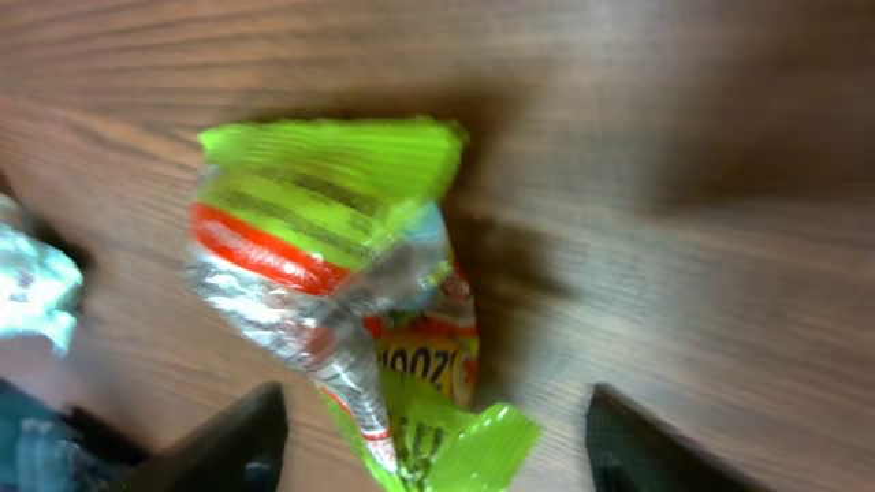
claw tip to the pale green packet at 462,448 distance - 2.9 centimeters
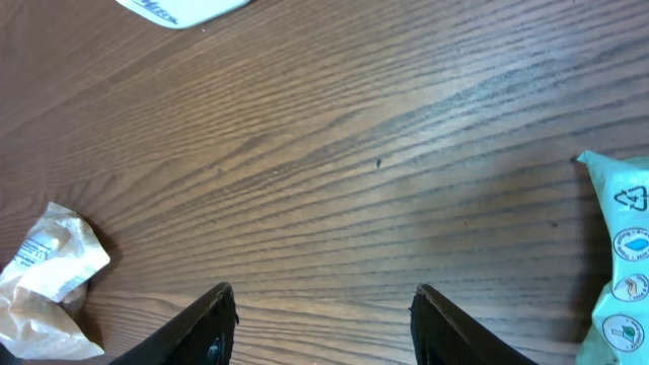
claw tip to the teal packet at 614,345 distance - 11.9 centimeters
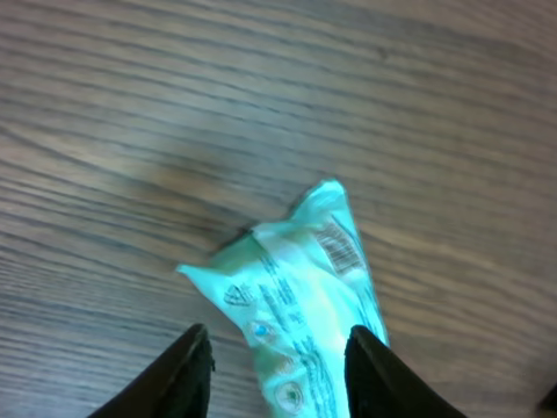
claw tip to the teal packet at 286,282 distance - 5.5 centimeters
